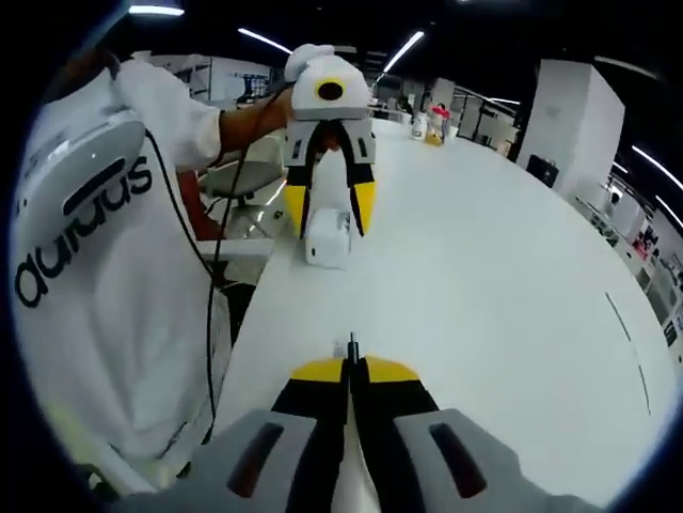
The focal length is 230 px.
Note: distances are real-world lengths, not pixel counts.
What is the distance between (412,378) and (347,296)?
100mm

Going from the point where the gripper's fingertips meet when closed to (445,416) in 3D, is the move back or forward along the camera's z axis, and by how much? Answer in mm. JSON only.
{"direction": "back", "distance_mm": 73}

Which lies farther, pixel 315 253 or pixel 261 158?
pixel 261 158

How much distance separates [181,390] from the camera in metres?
0.204

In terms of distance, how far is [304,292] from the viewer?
174 millimetres

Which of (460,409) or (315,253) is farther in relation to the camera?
(315,253)

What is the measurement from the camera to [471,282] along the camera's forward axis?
0.207 meters

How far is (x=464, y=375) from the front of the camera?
0.131 meters

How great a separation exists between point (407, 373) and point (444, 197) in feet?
1.169

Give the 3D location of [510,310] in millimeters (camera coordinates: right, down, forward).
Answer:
(158, 50, 182)

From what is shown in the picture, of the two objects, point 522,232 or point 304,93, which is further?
point 522,232

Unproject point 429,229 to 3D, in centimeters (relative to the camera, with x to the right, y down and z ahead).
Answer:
(9.7, -4.0, 27.5)

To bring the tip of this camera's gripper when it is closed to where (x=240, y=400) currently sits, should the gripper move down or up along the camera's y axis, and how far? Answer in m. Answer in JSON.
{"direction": "down", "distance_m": 0.028}

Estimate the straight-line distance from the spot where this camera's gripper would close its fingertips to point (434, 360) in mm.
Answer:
50

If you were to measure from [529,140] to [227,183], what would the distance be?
3579mm

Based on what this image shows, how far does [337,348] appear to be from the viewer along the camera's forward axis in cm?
14.1

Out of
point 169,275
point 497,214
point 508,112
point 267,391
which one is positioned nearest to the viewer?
point 267,391

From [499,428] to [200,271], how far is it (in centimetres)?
40.4

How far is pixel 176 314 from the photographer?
23.0 cm

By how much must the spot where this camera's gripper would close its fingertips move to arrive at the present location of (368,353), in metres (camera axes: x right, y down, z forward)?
(-0.001, 0.006, 0.014)

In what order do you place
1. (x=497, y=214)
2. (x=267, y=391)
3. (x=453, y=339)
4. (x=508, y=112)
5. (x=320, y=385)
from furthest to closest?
(x=508, y=112), (x=497, y=214), (x=453, y=339), (x=267, y=391), (x=320, y=385)

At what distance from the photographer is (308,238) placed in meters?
0.179

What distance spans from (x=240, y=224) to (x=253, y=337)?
1497 millimetres

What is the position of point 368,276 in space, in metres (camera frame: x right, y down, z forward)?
(0.013, 0.014, 0.197)

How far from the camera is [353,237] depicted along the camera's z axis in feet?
0.780

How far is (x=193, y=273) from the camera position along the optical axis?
0.906ft

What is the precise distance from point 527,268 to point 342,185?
0.304 meters
